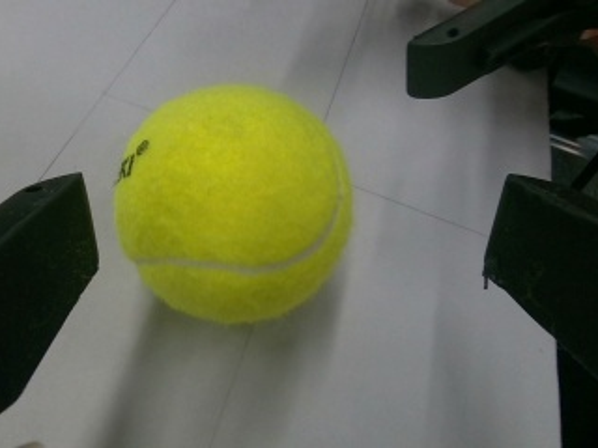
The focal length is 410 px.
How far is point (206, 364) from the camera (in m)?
0.129
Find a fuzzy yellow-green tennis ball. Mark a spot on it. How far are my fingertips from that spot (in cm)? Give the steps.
Where the fingertips would meet: at (282, 206), depth ~ 10.8 cm
Fuzzy yellow-green tennis ball: at (234, 193), depth ~ 8.8 cm
Ahead = object depth - fingertip depth = 8.8 - 10.8 = -2.0 cm
Right of the fingertips ~ -1.1 cm
Down from the fingertips ~ -0.2 cm
Distance = sqrt(ahead**2 + right**2 + down**2) = sqrt((-2.0)**2 + (-1.1)**2 + (-0.2)**2) = 2.3 cm
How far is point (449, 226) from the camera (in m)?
0.169
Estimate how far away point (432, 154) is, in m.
0.186
